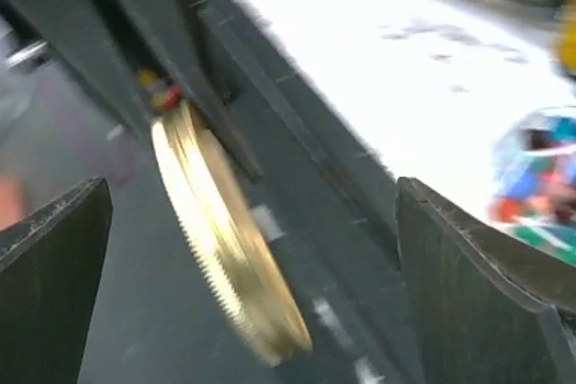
distance from fingertips to the round gold-rimmed lid? Report lengths in cm. Just the number. Answer: 1.3
